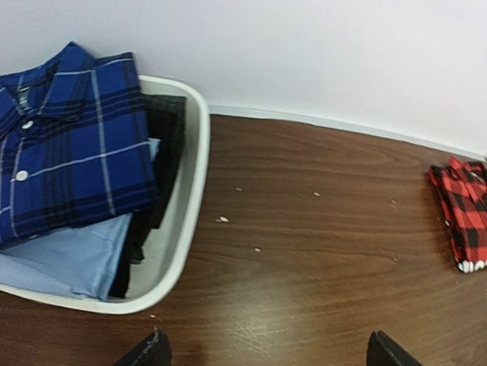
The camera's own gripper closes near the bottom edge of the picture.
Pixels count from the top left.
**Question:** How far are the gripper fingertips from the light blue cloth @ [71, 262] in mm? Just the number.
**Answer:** 217

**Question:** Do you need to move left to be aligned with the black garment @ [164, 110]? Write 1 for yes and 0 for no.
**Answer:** 1

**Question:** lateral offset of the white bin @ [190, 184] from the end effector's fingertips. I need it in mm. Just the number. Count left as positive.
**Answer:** 80

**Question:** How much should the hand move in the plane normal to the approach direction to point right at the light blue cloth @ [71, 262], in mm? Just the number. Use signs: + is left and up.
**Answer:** [183, -49]

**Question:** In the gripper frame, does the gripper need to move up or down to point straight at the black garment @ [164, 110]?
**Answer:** up

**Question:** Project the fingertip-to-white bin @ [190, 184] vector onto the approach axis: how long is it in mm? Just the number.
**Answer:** 196

